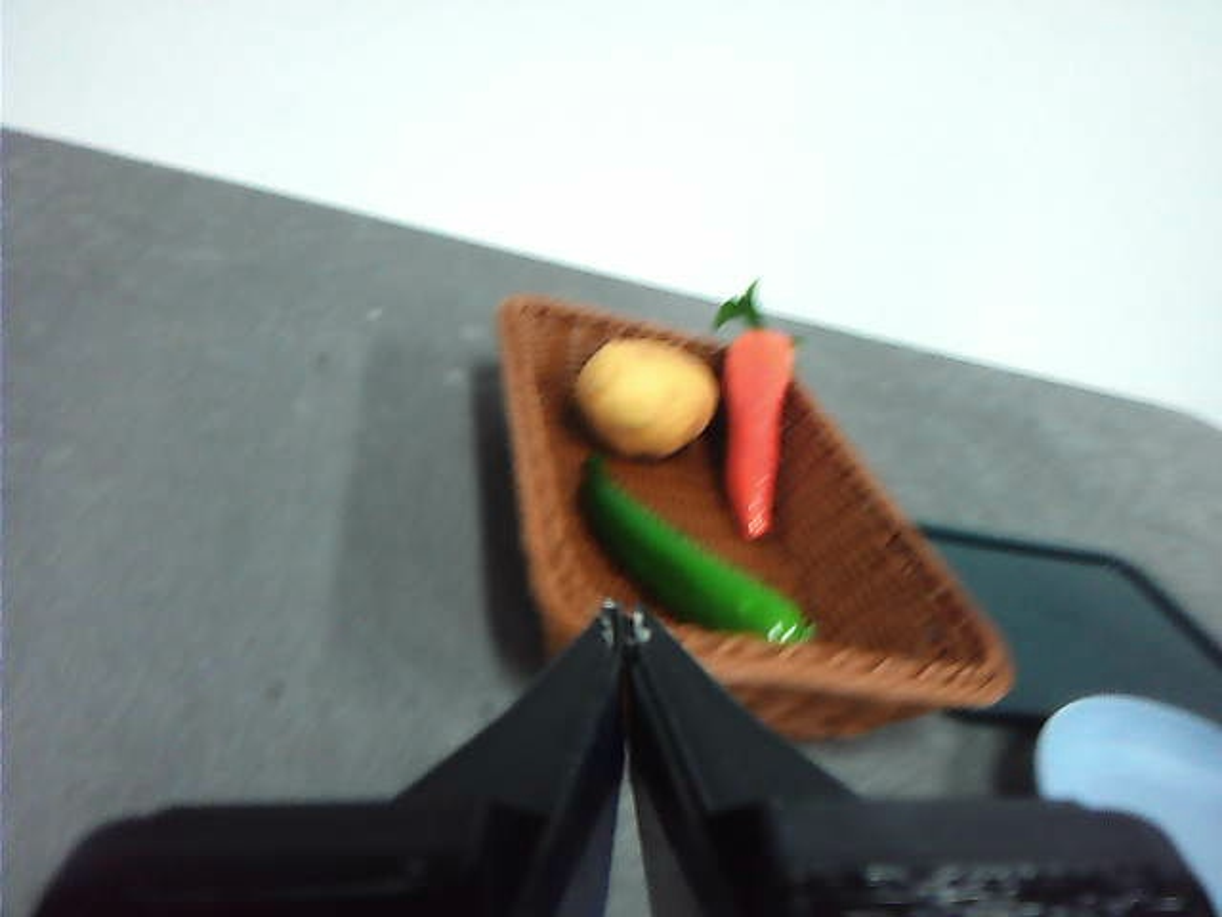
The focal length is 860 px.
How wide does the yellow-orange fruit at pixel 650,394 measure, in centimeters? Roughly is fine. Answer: 7 centimeters
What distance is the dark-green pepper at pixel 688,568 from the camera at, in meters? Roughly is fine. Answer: 0.37 meters
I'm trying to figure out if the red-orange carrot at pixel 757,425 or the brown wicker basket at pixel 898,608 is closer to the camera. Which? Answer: the brown wicker basket
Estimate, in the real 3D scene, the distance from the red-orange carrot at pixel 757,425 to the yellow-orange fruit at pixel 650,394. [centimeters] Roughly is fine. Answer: 7 centimeters
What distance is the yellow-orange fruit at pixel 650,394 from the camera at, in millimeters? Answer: 453 millimeters
